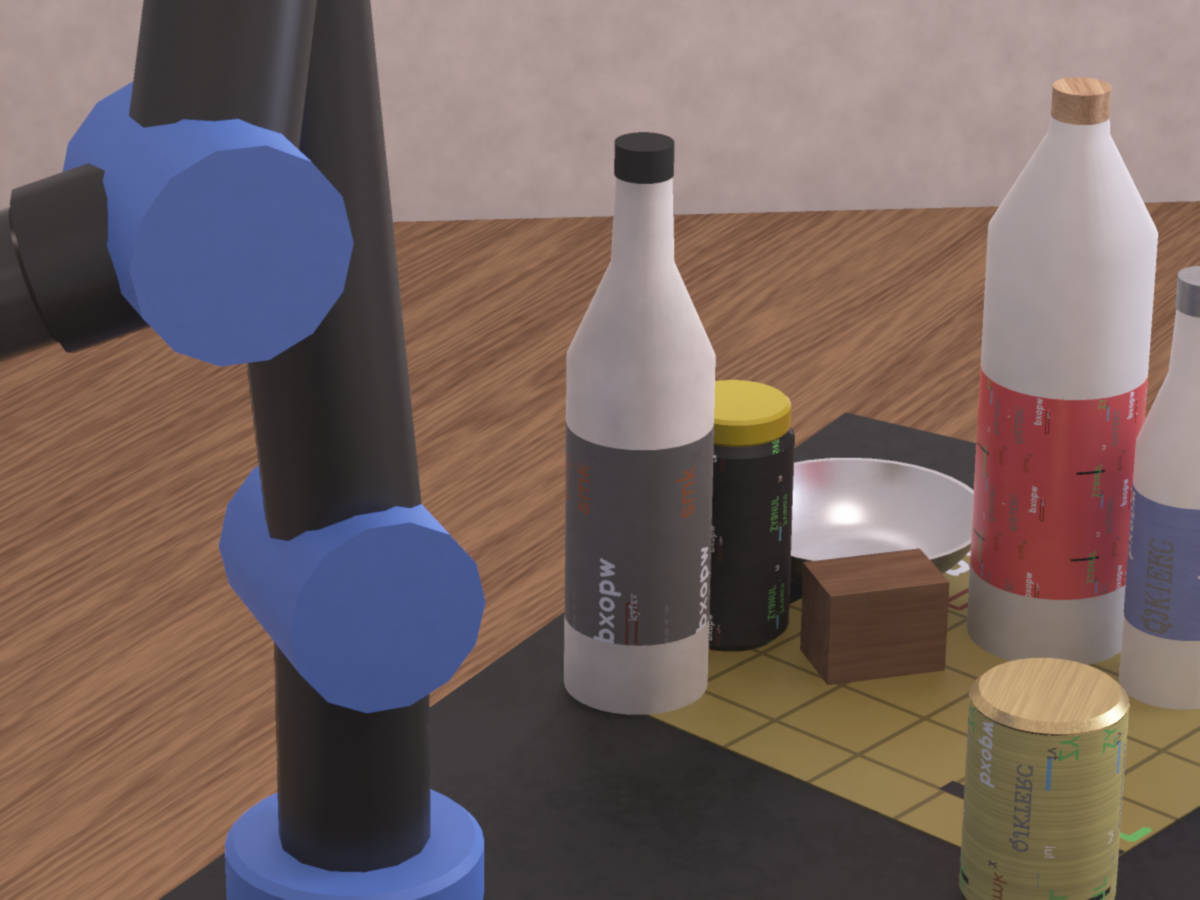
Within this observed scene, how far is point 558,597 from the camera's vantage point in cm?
391.9

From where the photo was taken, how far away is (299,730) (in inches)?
69.95

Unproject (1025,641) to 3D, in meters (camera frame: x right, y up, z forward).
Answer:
(0.227, -0.102, 2.073)

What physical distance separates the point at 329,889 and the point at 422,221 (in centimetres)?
318.0

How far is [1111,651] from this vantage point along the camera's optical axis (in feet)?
6.84

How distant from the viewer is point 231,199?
1530 mm

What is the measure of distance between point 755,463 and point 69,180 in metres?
0.57

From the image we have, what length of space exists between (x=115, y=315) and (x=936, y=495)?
29.88 inches

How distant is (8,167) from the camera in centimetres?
483.9

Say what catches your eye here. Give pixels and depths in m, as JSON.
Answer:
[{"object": "jar", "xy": [750, 516], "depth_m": 2.051}, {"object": "bottle", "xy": [1061, 392], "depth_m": 2.012}]

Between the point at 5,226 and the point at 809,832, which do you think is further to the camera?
the point at 809,832

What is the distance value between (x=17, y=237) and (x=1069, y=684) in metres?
0.56

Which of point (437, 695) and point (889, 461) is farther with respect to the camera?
point (437, 695)

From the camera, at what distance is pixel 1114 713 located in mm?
1791

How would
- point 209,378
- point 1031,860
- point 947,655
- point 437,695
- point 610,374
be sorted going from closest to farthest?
point 1031,860, point 610,374, point 947,655, point 437,695, point 209,378

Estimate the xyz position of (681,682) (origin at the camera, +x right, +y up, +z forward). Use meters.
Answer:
(0.042, -0.121, 2.021)

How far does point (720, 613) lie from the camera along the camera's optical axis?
2073 mm

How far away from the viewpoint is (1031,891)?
71.28 inches
